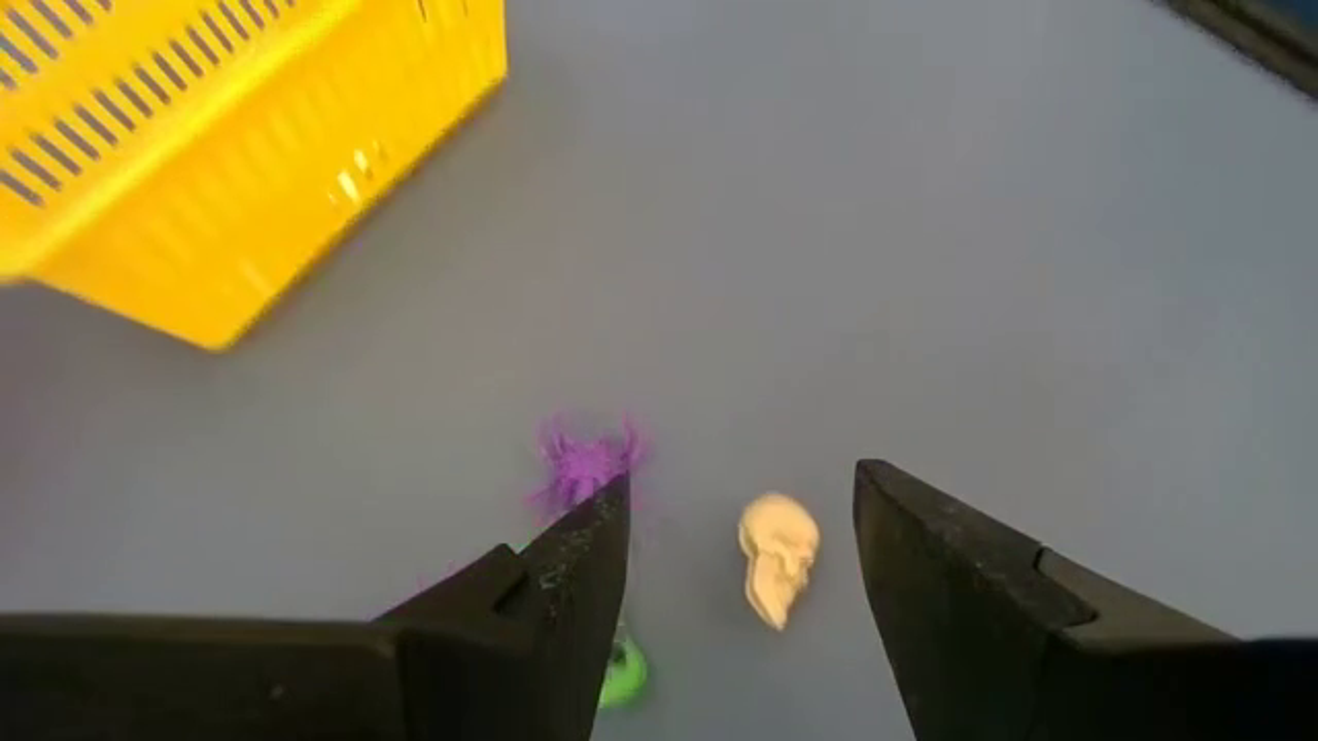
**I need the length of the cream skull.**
2.3 centimeters

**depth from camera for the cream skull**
13.2 centimeters

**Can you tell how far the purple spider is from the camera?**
15.2 centimeters

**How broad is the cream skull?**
1.4 centimeters

